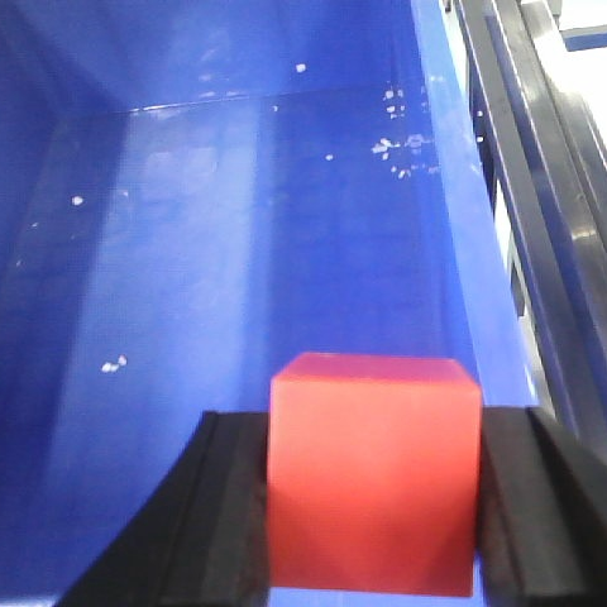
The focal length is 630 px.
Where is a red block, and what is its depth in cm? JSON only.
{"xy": [373, 492], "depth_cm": 9.8}
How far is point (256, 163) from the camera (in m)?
0.52
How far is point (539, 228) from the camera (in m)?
0.48
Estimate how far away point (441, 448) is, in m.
0.10
